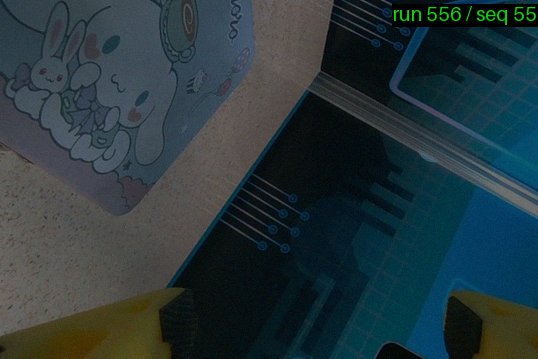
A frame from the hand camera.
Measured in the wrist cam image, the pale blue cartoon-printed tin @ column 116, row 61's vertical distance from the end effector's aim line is 4.5 cm up.
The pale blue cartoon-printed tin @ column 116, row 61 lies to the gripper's left.
